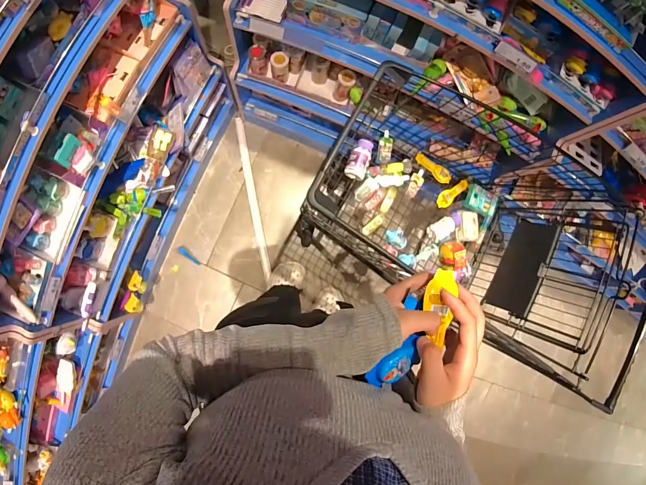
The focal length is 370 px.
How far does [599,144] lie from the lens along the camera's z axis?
859mm

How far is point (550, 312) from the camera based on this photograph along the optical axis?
0.758 meters

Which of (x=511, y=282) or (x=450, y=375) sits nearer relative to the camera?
(x=450, y=375)

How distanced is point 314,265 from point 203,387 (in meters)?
1.100

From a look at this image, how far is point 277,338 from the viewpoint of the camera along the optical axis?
1.167ft

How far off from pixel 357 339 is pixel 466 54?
80.0 centimetres

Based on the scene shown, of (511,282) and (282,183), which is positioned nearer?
(511,282)

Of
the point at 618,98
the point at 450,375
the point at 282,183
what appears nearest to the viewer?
the point at 450,375

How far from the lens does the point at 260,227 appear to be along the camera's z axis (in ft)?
4.702

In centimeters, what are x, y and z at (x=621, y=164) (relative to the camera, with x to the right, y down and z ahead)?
(97.2, -24.3, 87.9)

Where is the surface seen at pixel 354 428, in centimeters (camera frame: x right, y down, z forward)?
(2.4, 13.6, 24.4)

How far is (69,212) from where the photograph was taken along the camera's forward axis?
2.387 ft

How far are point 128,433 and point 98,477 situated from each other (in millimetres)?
56

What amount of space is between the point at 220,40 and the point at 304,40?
83.5 centimetres

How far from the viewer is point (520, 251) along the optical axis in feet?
3.046

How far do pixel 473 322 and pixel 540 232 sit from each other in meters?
0.704

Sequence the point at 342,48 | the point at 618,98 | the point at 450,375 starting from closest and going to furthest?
the point at 450,375
the point at 618,98
the point at 342,48

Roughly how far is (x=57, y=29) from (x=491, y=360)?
75.99 inches

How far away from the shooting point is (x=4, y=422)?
0.642 meters

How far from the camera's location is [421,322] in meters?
0.352

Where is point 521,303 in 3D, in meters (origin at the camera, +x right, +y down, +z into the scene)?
(0.514, 0.158, 0.842)

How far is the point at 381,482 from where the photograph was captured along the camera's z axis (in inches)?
7.76
